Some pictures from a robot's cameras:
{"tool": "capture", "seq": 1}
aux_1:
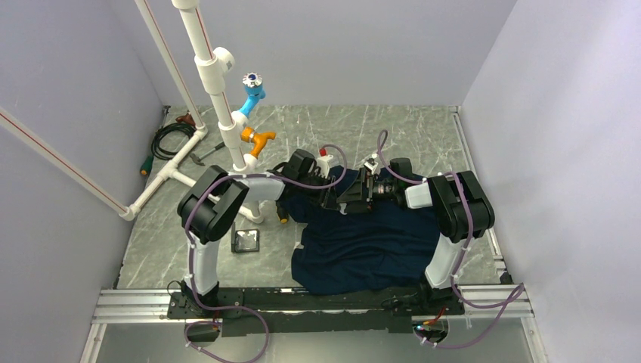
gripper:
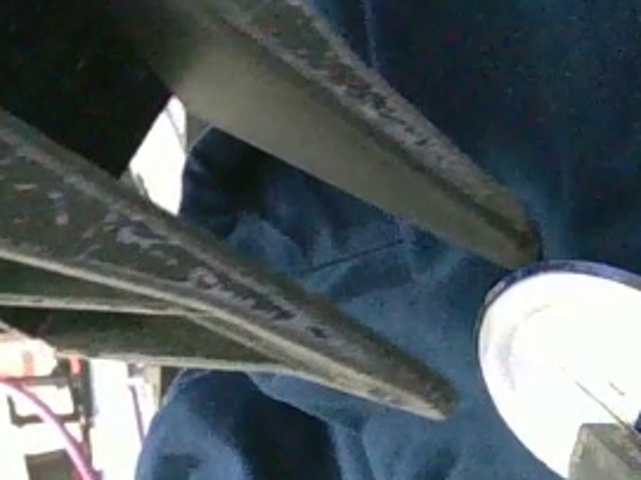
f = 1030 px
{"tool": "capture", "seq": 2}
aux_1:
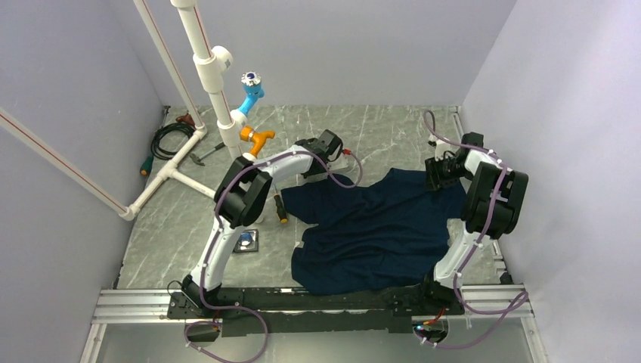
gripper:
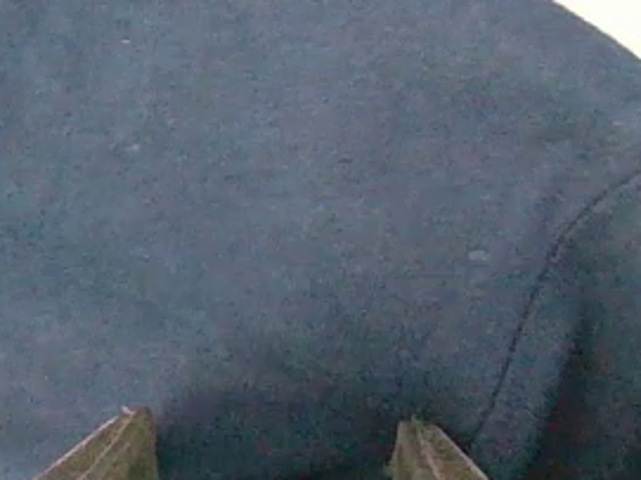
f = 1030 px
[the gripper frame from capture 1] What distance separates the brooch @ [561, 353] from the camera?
14.3 centimeters
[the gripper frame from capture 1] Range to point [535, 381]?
14.7 centimeters
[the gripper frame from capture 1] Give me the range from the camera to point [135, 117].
18.7 centimeters
